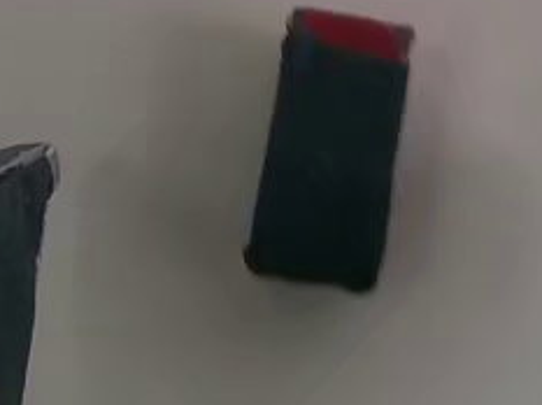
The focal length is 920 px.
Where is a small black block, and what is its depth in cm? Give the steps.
Pixel: (331, 143)
Edges: (309, 282), (357, 16)
Span in pixels = sqrt((357 - 309)**2 + (282 - 16)**2) = 270 px
Real span ~ 3.2 cm
Distance from the camera = focal length * real span / span in pixels = 920 * 3.2 / 270 = 10.9 cm
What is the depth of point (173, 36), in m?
0.118
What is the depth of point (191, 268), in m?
0.109
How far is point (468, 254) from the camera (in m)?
0.111
